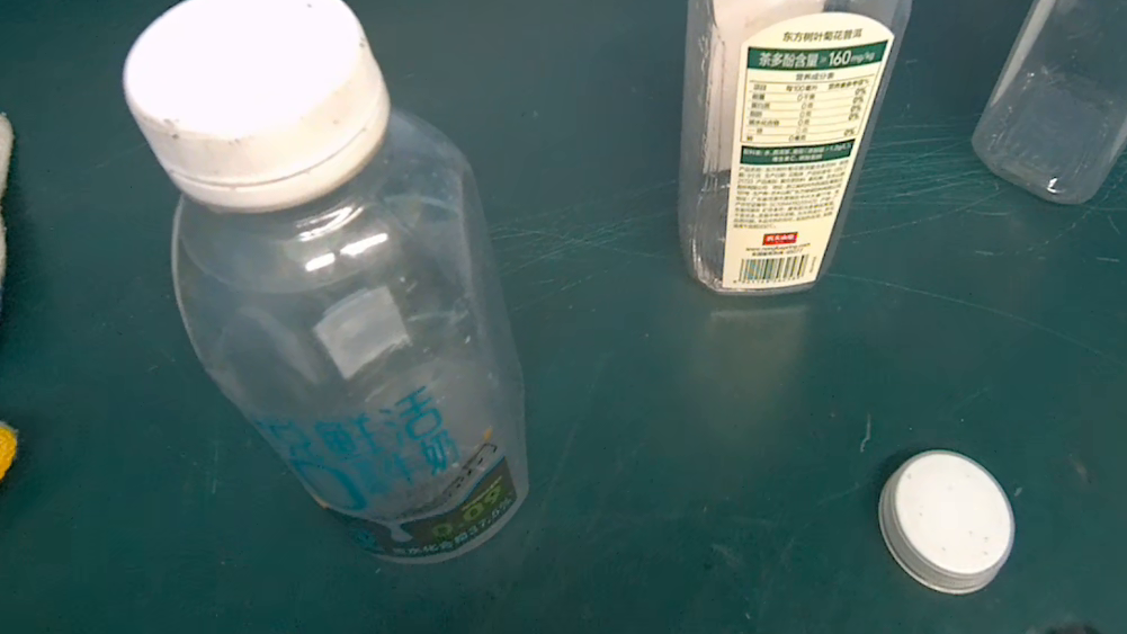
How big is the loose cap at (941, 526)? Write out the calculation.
Real size: about 4.0 cm
Endpoints: (902, 566), (992, 476)
Size in the image = sqrt((992 - 902)^2 + (566 - 476)^2) = 127 px
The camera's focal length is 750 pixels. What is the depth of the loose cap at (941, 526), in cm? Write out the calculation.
Depth = focal length * real size / size in the image = 750 * 4.0 / 127 = 23.6 cm
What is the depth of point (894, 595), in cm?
23.1
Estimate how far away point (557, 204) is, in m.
0.313
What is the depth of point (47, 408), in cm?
25.6
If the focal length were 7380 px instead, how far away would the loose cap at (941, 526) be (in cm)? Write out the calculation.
Depth = focal length * real size / size in the image = 7380 * 4.0 / 127 = 232.4 cm
